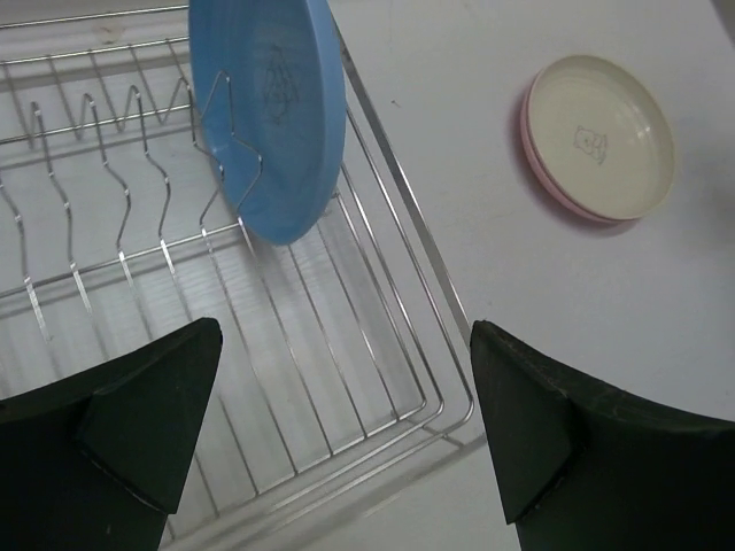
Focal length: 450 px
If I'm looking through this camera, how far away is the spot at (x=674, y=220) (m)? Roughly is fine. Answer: The spot at (x=674, y=220) lies at roughly 0.54 metres from the camera.
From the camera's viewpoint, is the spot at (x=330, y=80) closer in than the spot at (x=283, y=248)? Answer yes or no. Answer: yes
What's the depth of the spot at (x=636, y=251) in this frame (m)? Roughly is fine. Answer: Measured from the camera, the spot at (x=636, y=251) is 0.51 metres away.
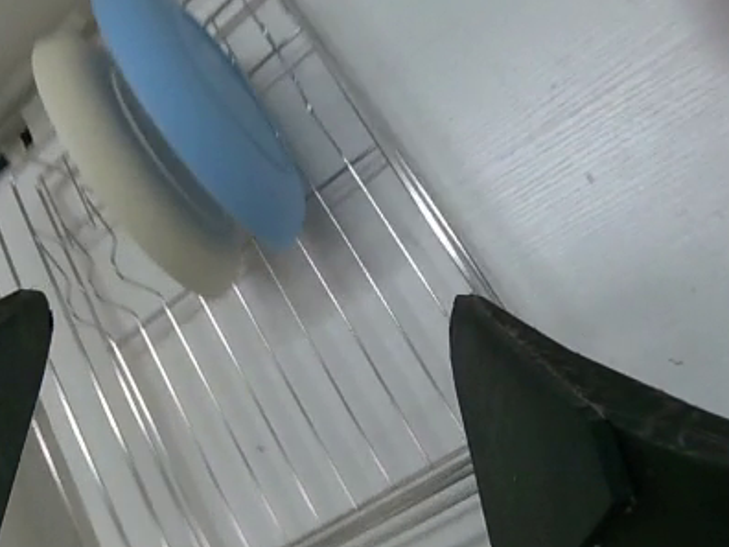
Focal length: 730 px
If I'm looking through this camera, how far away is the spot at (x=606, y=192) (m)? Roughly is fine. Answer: The spot at (x=606, y=192) lies at roughly 0.45 metres from the camera.
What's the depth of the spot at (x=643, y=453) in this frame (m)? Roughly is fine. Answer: Measured from the camera, the spot at (x=643, y=453) is 0.08 metres away.
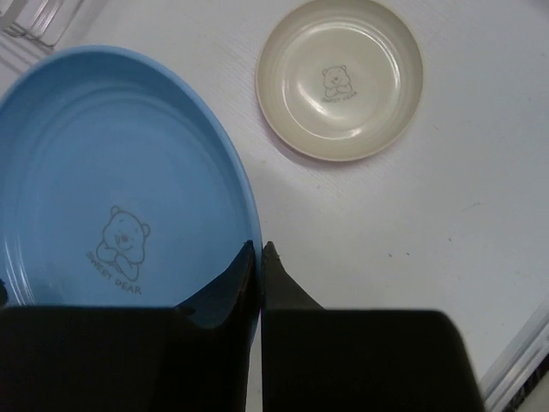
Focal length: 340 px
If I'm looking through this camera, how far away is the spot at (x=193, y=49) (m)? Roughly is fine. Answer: The spot at (x=193, y=49) lies at roughly 0.44 metres from the camera.
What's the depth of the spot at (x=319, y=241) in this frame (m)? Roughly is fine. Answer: Measured from the camera, the spot at (x=319, y=241) is 0.44 metres away.
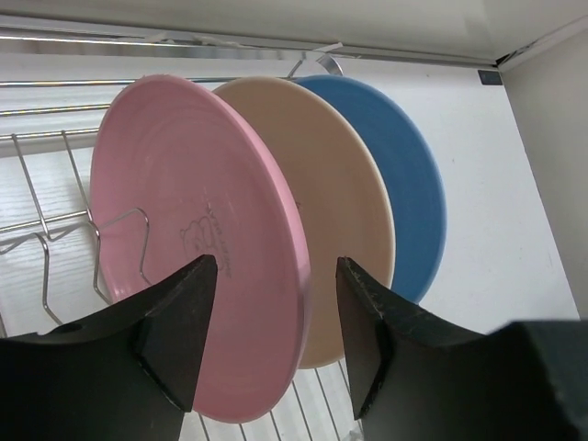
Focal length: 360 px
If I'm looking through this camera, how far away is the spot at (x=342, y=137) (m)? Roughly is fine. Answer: The spot at (x=342, y=137) lies at roughly 0.20 metres from the camera.
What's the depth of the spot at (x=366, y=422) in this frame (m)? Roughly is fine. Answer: Measured from the camera, the spot at (x=366, y=422) is 0.09 metres away.
